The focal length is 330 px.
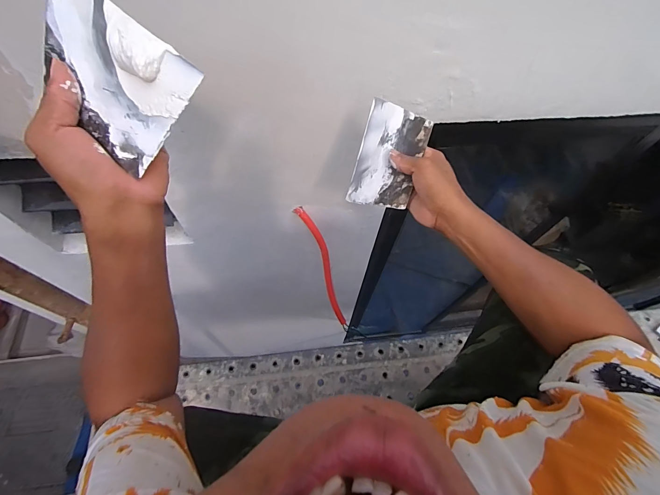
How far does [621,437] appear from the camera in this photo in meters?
0.177

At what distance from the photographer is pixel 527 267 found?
37.7 centimetres

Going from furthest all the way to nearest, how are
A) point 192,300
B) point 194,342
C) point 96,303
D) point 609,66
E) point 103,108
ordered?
point 194,342
point 192,300
point 609,66
point 96,303
point 103,108

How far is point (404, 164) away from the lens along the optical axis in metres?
0.415

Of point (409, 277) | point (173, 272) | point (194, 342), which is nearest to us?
point (173, 272)

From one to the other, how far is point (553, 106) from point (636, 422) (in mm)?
644

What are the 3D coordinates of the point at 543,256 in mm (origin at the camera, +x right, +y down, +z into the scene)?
(242, 10, 368)

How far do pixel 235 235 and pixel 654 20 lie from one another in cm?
96.8

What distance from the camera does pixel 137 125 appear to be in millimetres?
238

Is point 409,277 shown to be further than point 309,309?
Yes

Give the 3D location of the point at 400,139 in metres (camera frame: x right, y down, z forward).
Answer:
(0.096, -0.146, 0.441)

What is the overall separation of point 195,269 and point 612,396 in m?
1.094

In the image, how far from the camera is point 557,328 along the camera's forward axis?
372 millimetres

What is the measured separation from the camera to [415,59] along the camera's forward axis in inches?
21.25

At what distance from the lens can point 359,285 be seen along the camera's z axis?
1397mm

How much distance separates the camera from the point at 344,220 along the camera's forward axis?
987 mm

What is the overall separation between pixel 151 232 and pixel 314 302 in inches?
51.44

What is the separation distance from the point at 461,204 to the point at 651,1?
53.8 centimetres

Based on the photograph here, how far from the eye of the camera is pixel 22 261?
825mm

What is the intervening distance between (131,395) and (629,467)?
0.390 m

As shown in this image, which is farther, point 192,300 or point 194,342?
point 194,342

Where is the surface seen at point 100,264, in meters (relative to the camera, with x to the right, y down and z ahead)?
(-0.188, 0.014, 0.268)

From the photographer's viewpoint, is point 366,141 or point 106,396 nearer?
point 106,396
